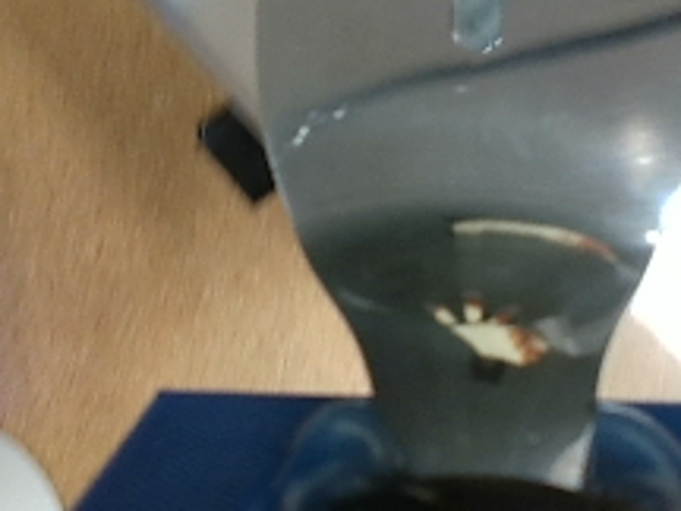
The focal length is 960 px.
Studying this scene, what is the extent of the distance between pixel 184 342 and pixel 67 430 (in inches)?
2.46

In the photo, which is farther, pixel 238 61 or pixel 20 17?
pixel 20 17

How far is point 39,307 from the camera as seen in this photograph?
43.7 centimetres

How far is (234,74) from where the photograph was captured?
0.210 meters

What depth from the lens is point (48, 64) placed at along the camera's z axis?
1.506ft

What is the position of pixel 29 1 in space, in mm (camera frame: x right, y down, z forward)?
(-147, -120, 467)

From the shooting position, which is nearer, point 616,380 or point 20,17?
point 616,380

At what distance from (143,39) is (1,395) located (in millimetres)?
172

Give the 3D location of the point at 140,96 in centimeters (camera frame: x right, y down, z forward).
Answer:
(-9.2, -7.3, 44.7)

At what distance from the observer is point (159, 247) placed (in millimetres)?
432

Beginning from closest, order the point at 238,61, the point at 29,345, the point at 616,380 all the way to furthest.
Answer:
the point at 238,61 < the point at 616,380 < the point at 29,345

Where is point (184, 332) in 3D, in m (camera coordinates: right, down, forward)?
(-0.068, 0.033, 0.423)

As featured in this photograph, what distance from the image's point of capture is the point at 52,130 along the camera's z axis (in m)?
0.452

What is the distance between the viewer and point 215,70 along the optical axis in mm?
211

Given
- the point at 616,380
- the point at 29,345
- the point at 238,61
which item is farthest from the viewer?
the point at 29,345

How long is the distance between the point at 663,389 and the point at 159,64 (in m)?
0.264

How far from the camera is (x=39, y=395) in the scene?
43.0 centimetres

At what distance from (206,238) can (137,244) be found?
0.032 meters

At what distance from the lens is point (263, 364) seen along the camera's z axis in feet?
1.357

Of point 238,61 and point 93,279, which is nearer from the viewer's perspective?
point 238,61

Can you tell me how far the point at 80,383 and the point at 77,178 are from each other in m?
0.093

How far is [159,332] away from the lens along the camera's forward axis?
42.5 cm

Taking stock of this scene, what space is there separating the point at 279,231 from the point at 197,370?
0.069 metres
